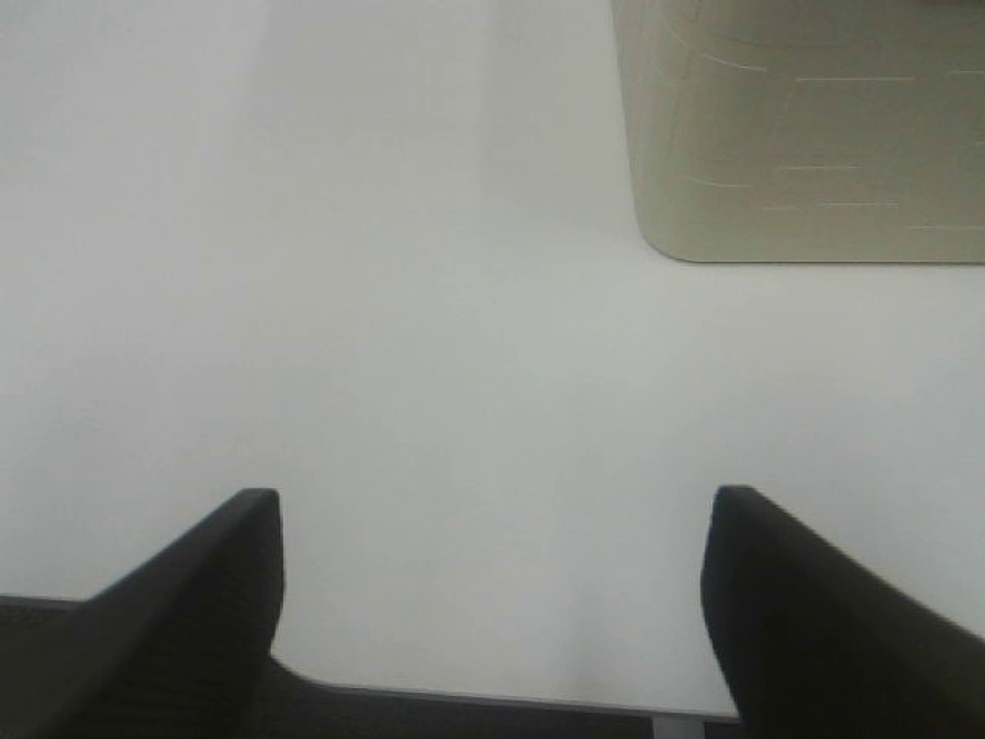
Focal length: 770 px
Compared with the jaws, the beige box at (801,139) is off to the right.
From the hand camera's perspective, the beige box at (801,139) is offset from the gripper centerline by 3.6 centimeters up.
